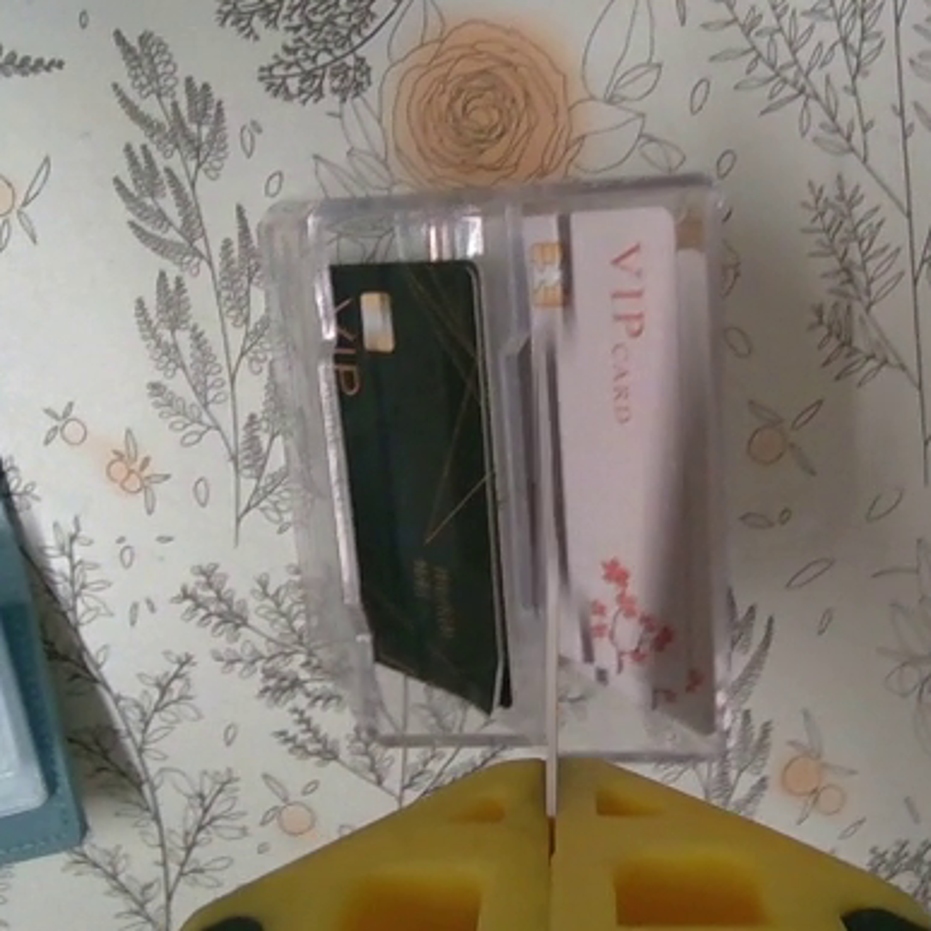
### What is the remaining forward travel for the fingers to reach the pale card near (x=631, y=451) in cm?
7.9

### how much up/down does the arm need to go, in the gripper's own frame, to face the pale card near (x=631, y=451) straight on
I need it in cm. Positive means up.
+0.2

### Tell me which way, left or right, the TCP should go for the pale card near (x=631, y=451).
right

